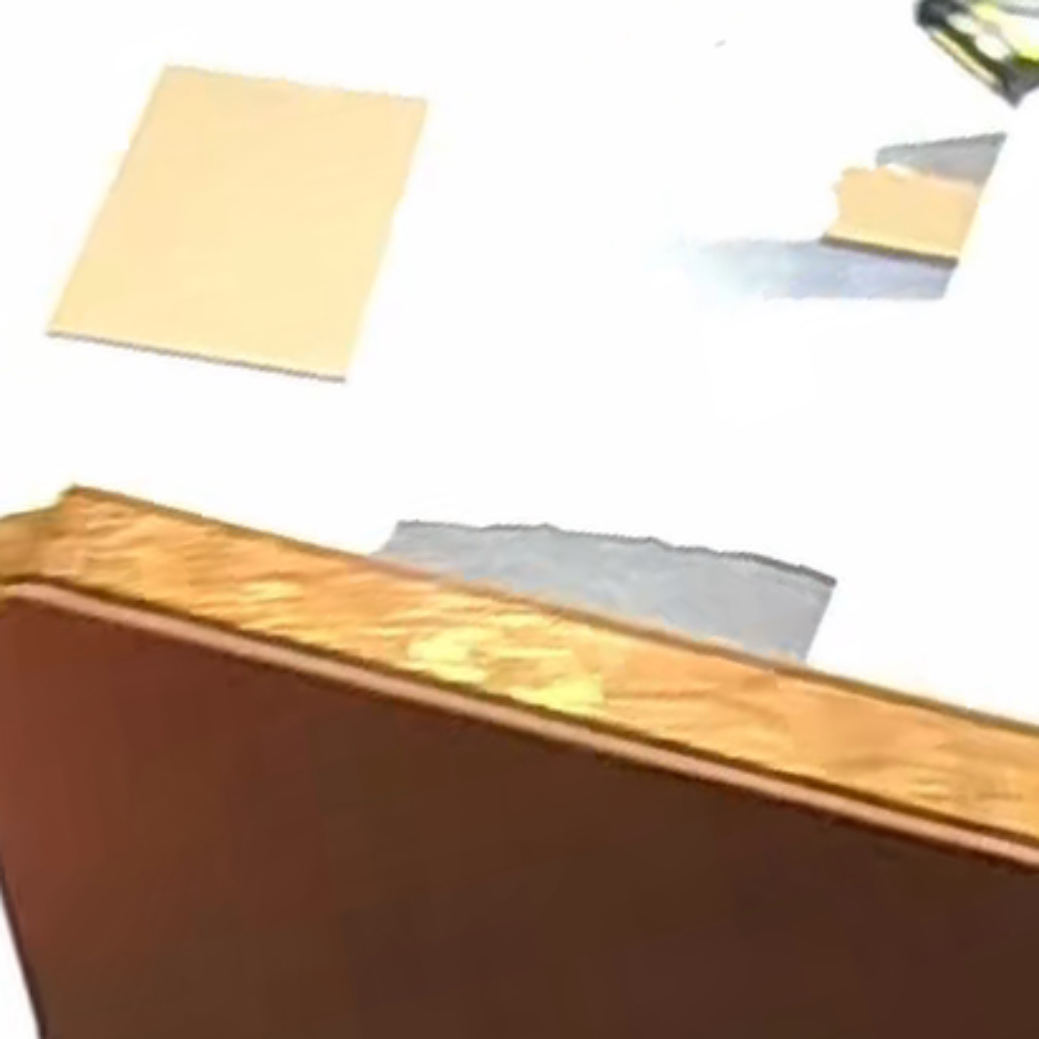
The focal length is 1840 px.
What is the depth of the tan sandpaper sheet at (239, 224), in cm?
59.8
